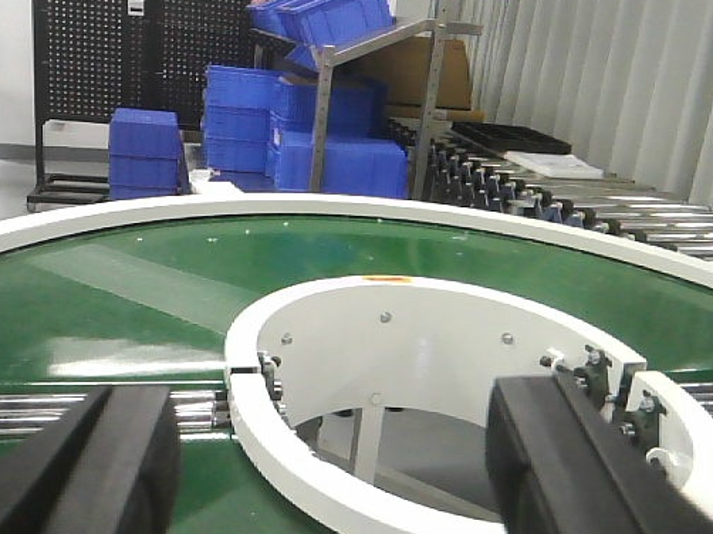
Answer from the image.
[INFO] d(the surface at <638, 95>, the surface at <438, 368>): 6.8ft
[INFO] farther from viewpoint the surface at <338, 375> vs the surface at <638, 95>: The surface at <638, 95>
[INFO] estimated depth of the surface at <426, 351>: 3.9ft
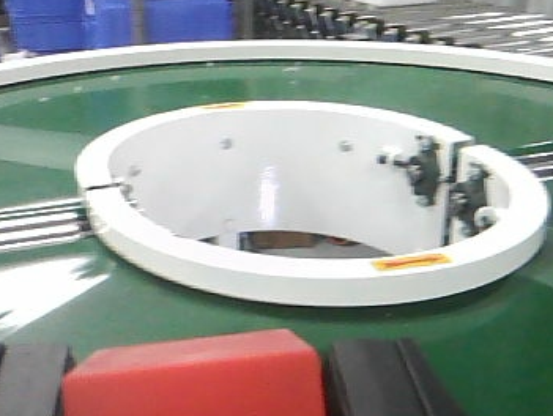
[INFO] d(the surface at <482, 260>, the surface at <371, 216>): 1.7ft
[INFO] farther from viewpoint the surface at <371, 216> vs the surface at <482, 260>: The surface at <371, 216>
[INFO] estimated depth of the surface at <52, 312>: 2.5ft
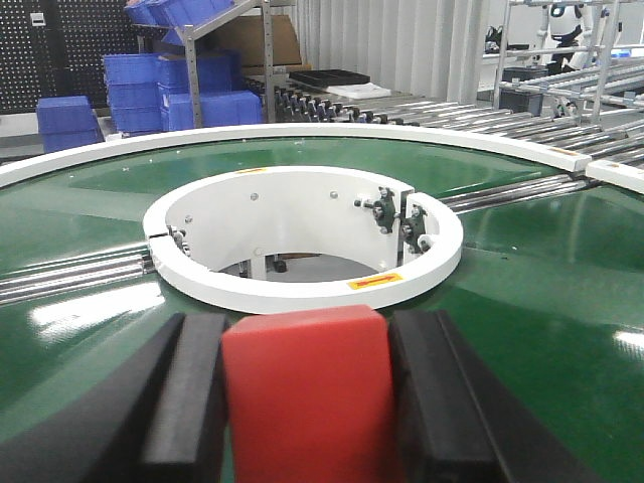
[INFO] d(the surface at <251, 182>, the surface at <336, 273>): 1.0ft
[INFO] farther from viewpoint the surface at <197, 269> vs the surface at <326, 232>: The surface at <326, 232>
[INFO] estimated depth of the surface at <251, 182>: 4.0ft
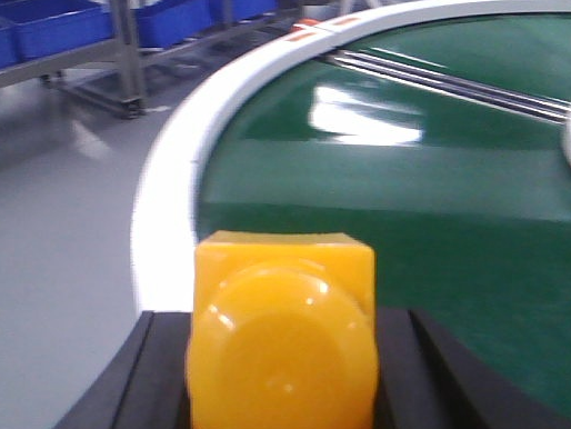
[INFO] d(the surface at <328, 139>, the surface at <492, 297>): 1.2ft
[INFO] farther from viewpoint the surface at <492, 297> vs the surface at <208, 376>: The surface at <492, 297>
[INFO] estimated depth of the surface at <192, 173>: 2.2ft
